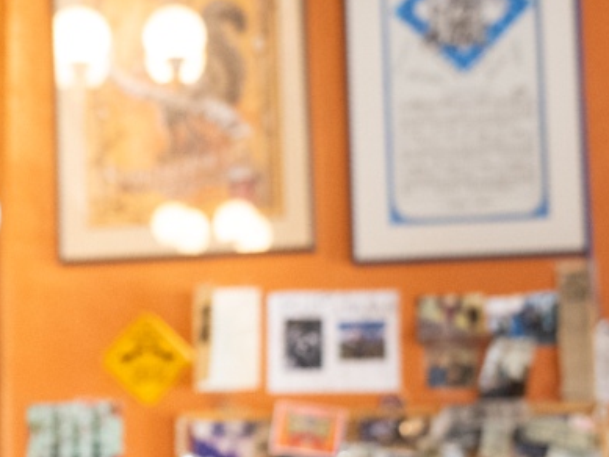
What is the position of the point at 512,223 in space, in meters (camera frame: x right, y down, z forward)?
(0.51, -0.01, 5.69)

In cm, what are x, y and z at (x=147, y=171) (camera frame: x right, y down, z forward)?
(-40, -15, 575)

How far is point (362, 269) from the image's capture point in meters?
5.70

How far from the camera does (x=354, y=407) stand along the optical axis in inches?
223

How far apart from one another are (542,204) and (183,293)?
924 mm

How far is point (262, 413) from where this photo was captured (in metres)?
5.65

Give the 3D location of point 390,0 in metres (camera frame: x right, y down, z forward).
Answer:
(0.22, -0.59, 5.81)

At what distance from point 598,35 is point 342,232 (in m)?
0.82

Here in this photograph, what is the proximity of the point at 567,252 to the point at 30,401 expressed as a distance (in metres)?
1.40

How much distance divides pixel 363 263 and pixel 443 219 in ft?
0.74

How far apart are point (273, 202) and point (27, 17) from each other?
32.4 inches

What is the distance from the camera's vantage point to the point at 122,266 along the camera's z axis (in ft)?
18.8

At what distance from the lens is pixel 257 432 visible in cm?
564

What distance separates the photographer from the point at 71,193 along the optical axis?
5.74 metres

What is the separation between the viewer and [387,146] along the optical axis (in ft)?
18.8

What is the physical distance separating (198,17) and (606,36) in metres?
1.04

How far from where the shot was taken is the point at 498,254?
18.7 ft

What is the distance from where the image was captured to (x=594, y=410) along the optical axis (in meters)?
5.66
